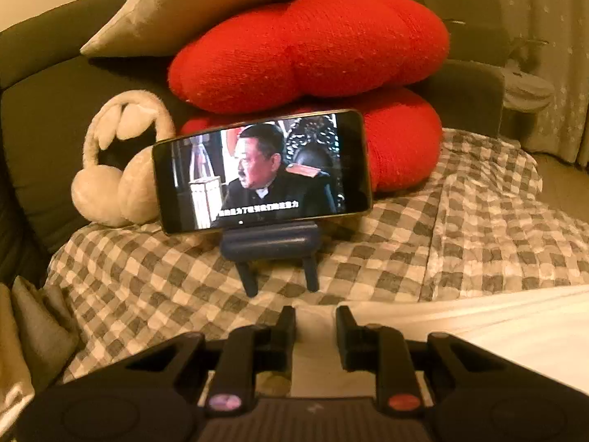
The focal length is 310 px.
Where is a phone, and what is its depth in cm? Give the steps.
Location: (295, 167)
Opposite edges: (255, 120), (268, 223)
Size in the image = sqrt((268 - 255)**2 + (223 - 120)**2) = 104 px
True size ~ 7.5 cm
Depth = focal length * true size / size in the image = 310 * 7.5 / 104 = 22.4 cm
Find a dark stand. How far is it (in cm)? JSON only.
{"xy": [293, 239], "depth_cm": 20.9}
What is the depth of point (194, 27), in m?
0.280
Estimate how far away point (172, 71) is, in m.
0.314
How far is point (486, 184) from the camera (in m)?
0.358
